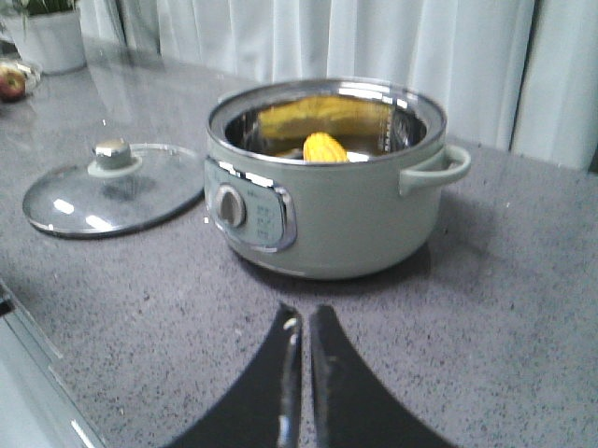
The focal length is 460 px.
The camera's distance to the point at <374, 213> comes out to 0.395 metres.
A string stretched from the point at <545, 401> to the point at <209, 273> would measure 0.311 metres.
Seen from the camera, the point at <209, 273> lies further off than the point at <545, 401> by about 0.136 metres.
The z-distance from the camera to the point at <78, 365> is 0.375 metres.
